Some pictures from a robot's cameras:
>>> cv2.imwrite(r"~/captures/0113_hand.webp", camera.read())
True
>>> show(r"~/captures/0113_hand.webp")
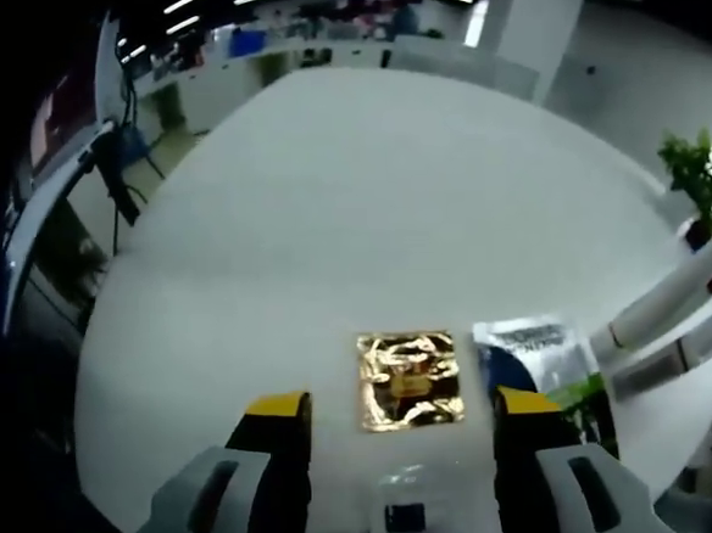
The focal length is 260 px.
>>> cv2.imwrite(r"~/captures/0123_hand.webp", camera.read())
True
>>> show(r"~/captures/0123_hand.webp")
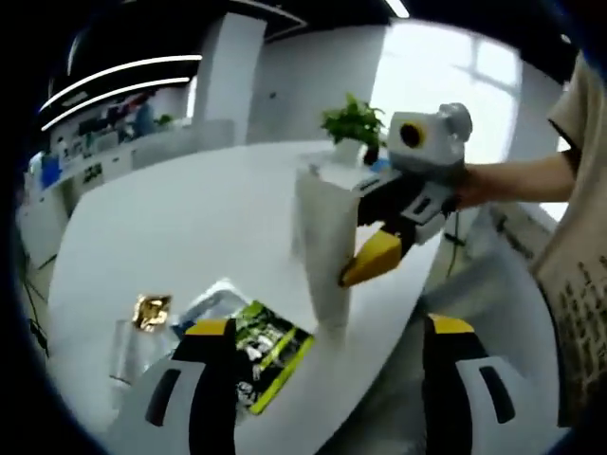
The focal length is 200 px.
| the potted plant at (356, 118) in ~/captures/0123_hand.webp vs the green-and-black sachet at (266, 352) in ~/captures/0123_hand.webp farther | potted plant |
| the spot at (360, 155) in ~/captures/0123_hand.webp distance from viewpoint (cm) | 109 |
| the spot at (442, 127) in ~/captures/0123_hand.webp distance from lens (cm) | 13 |
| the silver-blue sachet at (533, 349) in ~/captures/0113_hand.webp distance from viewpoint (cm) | 15 |
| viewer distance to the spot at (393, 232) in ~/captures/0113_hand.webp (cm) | 22 |
